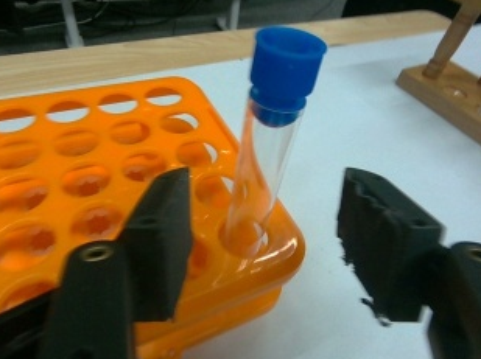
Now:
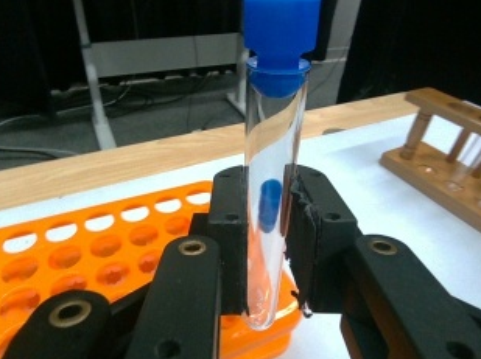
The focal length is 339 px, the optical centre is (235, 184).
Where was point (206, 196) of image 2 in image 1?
[174, 98]
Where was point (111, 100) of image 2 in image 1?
[87, 17]
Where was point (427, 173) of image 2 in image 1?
[454, 96]
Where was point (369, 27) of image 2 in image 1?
out of view
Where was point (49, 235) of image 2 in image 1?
out of view
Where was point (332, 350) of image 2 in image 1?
[333, 305]
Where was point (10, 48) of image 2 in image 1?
out of view
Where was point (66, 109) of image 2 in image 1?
[35, 25]
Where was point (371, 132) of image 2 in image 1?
[386, 49]
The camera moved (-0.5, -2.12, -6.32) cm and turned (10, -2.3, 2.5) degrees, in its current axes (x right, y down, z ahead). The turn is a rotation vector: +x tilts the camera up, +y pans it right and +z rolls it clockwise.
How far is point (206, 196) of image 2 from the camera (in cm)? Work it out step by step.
Match in image 1: (174, 98)
Lens distortion: small
With the camera's turn undone = (174, 98) rotated by (-10, 2.3, -2.5) degrees = (187, 162)
Disparity in y = 162 − 196 = -34 px
Pixels from centre = 162 − 184 = -22 px
Depth = (focal length × move down − pixels from centre × move ahead) / disparity = (339 × (-2.12) − (-22) × (-6.32)) / (-34) = (-718.68 − 139.04) / (-34) = -857.72 / (-34) = 25.2 cm
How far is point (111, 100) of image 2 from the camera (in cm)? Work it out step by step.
Match in image 1: (87, 17)
Lens distortion: small
With the camera's turn undone = (87, 17) rotated by (-10, 2.3, -2.5) degrees = (106, 93)
Disparity in y = 93 − 100 = -7 px, too small to triangulate
Estimated depth ≈ 182.8 cm
